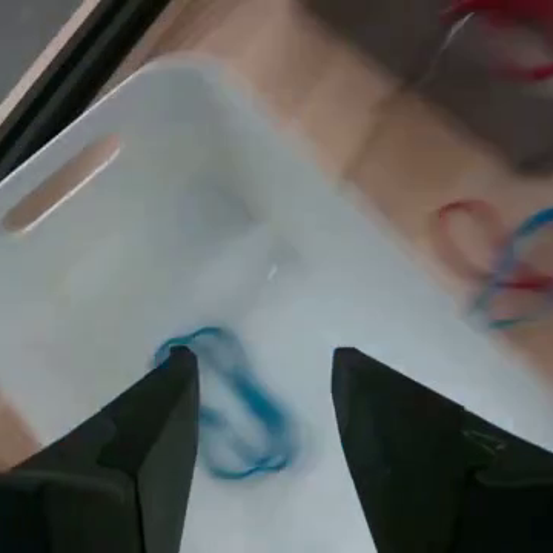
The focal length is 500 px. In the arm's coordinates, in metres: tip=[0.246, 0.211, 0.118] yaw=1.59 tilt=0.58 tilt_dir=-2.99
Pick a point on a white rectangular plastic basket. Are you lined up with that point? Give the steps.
White rectangular plastic basket: pixel (111, 292)
Where the gripper would land: (268, 383)
Gap right in the image ≈ -0.075 m
Gap up in the image ≈ 0.044 m
Image right, in the arm's axes = (cos(yaw), sin(yaw)) = (cos(1.59), sin(1.59)) = (-0.019, 1.000)
Image up, in the arm's axes = (-sin(yaw), cos(yaw)) = (-1.000, -0.019)
Move = gap right × image right + gap up × image up = -0.075 × (-0.019, 1.000) + 0.044 × (-1.000, -0.019) = (-0.043, -0.076) m
New position = tip + move = (0.246, 0.211) + (-0.043, -0.076) = (0.203, 0.135) m
Length of the move = √((-0.043)² + (-0.076)²) = 0.087 m
Lined up (within 0.02 m)? 0.087 ≥ 0.02, so no
